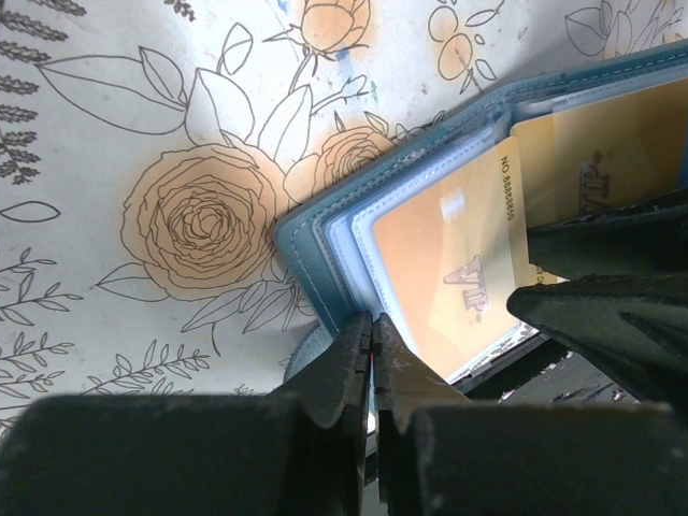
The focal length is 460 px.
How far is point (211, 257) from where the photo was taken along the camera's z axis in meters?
0.119

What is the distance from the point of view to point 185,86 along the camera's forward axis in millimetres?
99

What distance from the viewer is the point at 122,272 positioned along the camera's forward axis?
0.361ft

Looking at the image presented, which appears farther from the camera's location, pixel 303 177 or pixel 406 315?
pixel 406 315

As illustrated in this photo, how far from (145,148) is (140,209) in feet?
0.045

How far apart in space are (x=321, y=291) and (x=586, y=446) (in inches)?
4.25

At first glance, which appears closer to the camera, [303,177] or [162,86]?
[162,86]

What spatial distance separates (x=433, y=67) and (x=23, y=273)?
11.0 cm

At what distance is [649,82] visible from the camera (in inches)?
5.15

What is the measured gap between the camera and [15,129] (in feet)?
0.290

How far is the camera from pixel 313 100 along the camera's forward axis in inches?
4.47

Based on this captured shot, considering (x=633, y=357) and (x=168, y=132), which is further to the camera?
(x=633, y=357)

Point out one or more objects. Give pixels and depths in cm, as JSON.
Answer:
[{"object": "blue card holder", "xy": [305, 258], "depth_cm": 12.9}]

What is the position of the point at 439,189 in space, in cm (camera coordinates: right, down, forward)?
(2.8, -2.0, 13.3)

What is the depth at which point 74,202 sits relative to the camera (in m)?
0.099

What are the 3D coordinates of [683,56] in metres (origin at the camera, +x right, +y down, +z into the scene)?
(0.100, -0.059, 0.128)

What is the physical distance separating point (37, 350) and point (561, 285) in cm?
14.4

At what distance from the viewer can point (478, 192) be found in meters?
0.140
